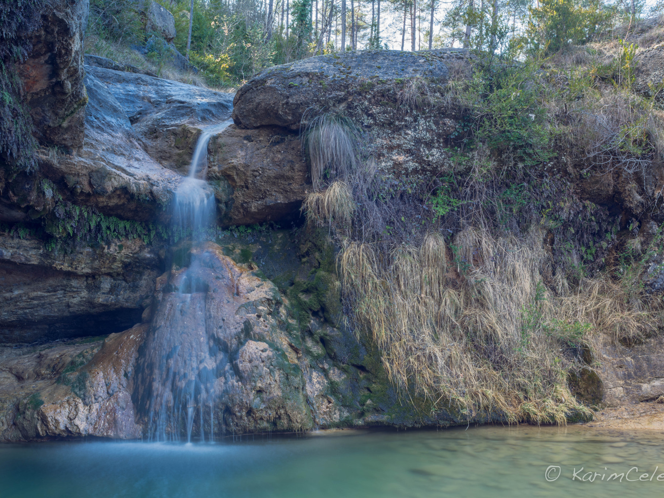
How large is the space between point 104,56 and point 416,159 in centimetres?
807

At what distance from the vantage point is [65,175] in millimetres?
4714

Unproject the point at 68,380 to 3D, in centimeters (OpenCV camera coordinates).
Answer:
(-283, 141, 445)

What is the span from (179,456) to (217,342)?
3.82 feet

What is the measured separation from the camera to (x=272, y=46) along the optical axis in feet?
43.8

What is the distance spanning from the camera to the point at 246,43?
13.6 meters

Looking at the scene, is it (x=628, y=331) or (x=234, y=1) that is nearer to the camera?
(x=628, y=331)

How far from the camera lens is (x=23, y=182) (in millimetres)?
4397

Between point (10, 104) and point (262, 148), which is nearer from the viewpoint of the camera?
point (10, 104)

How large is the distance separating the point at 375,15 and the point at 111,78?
54.9ft

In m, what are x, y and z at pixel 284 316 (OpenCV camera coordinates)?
(-0.57, 0.81, 4.87)

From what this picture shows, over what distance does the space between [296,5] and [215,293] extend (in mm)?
12521

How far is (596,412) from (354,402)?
2.63 meters

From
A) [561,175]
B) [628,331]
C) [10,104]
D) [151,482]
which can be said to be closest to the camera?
[151,482]

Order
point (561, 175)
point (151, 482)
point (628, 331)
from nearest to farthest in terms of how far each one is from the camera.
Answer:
point (151, 482)
point (628, 331)
point (561, 175)

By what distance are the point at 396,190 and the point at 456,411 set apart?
298cm

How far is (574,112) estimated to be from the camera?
5.74 m

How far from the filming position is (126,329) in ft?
19.5

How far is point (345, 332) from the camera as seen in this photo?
4778 mm

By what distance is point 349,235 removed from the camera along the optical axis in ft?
17.3

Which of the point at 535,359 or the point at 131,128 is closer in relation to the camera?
the point at 535,359

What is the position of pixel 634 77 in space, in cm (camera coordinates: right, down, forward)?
(450, -255, 588)

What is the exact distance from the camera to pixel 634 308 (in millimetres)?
4901
